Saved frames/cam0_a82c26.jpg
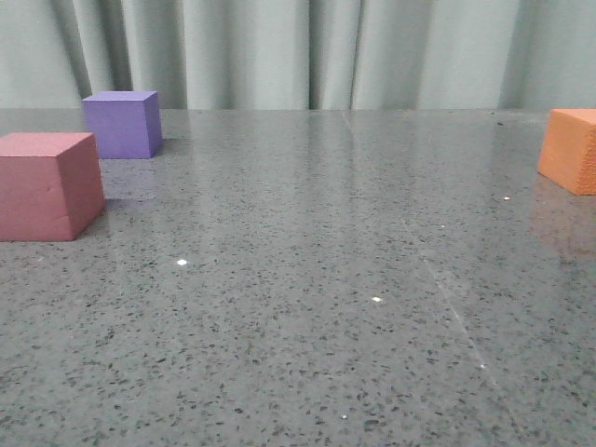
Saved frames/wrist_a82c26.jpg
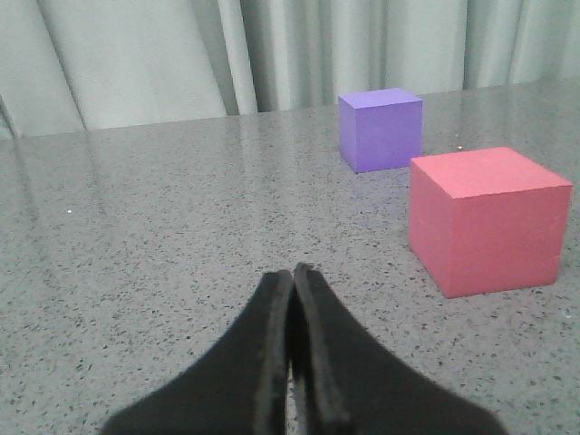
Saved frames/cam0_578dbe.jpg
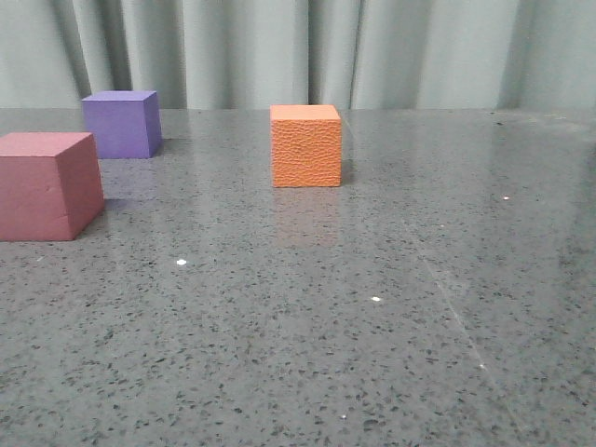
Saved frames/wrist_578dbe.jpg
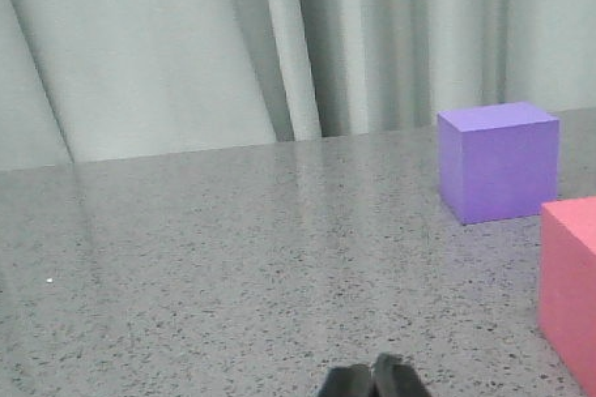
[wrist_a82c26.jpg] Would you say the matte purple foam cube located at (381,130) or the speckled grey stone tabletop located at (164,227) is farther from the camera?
The matte purple foam cube
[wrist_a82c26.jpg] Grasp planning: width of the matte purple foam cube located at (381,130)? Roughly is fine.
81 mm
